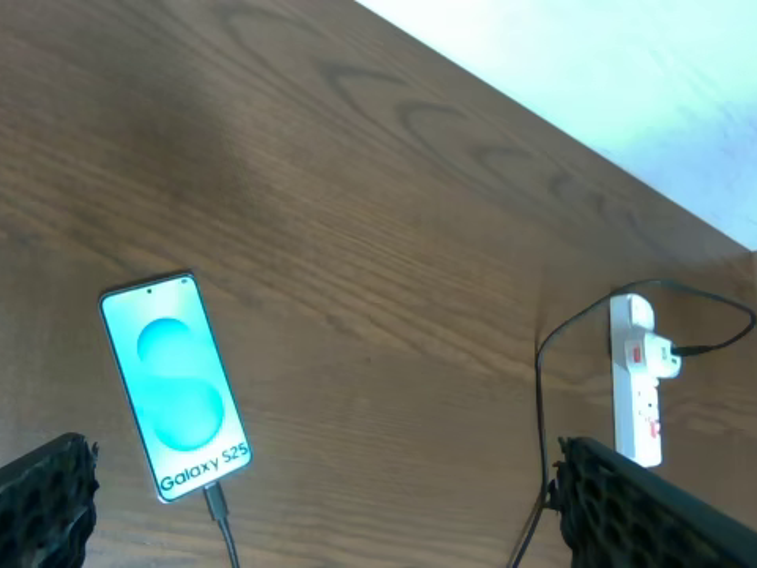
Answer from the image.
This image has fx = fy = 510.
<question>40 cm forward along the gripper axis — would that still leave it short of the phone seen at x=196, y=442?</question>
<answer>nope</answer>
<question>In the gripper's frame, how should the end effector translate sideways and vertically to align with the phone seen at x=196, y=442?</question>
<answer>You'd move 3.5 in to the left and 7.2 in down.</answer>
